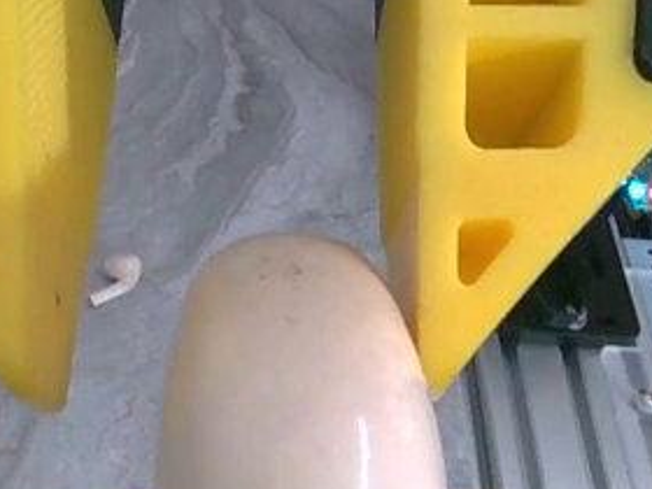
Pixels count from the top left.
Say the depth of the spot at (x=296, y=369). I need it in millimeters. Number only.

65

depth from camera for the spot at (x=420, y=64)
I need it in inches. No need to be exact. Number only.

3

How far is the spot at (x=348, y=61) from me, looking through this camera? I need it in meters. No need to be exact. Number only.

0.57

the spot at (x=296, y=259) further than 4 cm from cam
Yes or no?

Yes

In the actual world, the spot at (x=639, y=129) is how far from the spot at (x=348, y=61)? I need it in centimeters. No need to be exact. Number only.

50

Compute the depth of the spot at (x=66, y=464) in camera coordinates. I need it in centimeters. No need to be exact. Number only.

37

